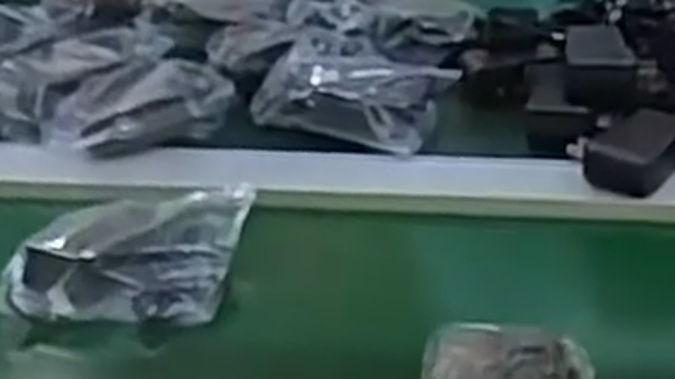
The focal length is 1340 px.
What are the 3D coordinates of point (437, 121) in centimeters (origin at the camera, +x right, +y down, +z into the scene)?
(6.8, -4.6, 91.3)

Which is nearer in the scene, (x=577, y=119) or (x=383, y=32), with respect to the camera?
(x=577, y=119)

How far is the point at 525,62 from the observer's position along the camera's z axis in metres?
0.967

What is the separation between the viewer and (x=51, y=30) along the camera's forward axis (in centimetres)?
104.8

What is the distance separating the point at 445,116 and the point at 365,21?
14.9cm

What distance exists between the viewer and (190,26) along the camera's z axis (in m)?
1.052

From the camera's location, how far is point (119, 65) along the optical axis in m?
0.956

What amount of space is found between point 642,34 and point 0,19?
479mm

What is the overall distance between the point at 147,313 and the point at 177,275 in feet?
0.090

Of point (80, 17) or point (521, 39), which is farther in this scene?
point (80, 17)

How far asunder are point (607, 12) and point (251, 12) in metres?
0.270

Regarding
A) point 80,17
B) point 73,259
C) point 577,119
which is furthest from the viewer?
point 80,17

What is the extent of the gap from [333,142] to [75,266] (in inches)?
8.55

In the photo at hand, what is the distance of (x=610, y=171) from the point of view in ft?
2.698

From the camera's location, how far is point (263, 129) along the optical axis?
925mm

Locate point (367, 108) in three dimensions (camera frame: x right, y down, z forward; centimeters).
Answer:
(2.0, -5.3, 87.9)

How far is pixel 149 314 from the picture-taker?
2.399ft

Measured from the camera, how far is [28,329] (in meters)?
0.753

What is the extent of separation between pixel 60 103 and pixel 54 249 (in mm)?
224

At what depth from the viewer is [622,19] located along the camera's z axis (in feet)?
3.211

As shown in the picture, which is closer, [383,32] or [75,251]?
[75,251]

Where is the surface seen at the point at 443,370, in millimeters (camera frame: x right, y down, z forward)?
(49, 84, 616)

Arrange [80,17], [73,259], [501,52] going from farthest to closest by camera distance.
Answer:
1. [80,17]
2. [501,52]
3. [73,259]
